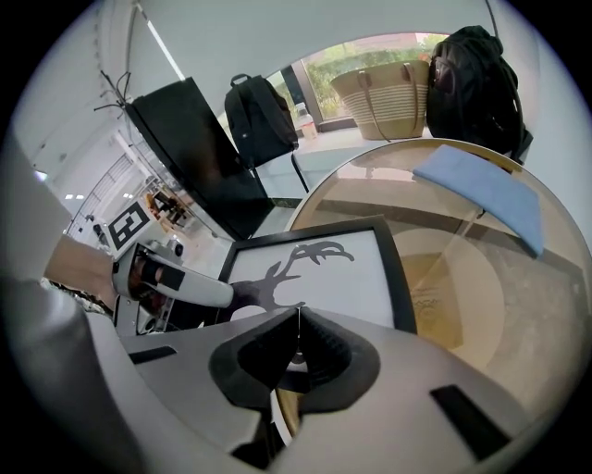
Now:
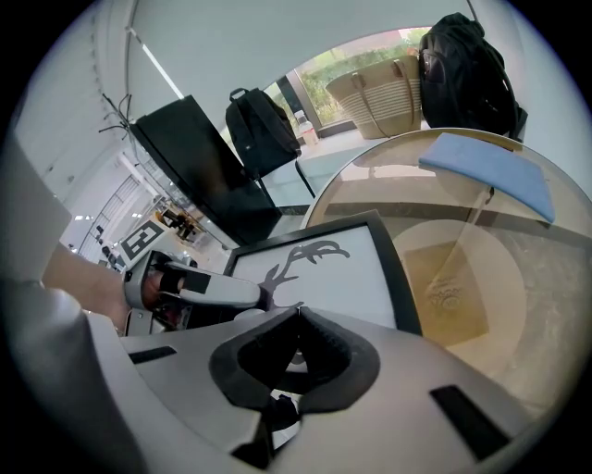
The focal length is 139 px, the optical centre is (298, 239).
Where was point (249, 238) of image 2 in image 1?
[239, 228]
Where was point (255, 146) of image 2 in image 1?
[252, 135]
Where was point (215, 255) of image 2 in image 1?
[205, 241]
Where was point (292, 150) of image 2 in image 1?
[290, 142]
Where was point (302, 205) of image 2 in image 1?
[295, 199]
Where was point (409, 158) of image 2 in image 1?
[405, 166]
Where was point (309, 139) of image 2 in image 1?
[308, 132]
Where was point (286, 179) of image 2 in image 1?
[280, 170]
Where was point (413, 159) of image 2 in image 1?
[408, 168]
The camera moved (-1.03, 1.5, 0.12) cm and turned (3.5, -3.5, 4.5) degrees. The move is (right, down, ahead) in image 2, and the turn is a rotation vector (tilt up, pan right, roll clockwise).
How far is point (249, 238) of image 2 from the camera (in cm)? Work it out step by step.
In image 1: (239, 228)
Lens distortion: small
Corrected for the turn = (239, 228) rotated by (-3.5, 3.5, -4.5) degrees = (249, 241)
Shift in y = 241 − 238 = 3 px, too small to triangulate
Depth ≈ 96.8 cm
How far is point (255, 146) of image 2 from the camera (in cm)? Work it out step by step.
In image 1: (252, 135)
Lens distortion: too large to triangulate
Depth ≈ 67.3 cm
